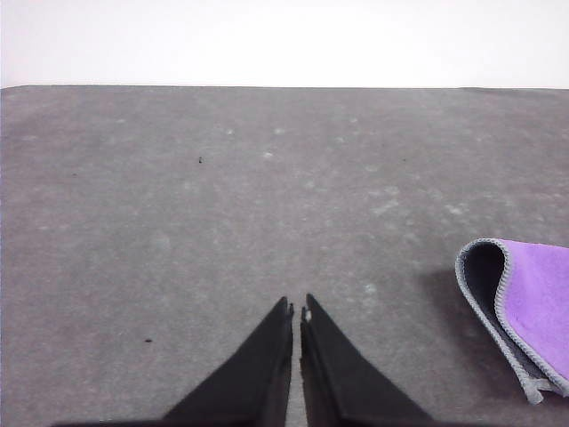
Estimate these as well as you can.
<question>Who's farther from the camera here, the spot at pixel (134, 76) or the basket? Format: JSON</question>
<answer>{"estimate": null}</answer>
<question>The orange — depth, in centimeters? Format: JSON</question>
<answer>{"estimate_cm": null}</answer>
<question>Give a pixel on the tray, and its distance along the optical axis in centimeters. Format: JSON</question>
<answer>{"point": null, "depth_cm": null}</answer>
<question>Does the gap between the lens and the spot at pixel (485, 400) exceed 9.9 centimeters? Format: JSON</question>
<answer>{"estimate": true}</answer>
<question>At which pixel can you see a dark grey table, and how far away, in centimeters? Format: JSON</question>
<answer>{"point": [178, 222], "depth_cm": 35.7}</answer>
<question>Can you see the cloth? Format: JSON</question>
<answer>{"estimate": true}</answer>
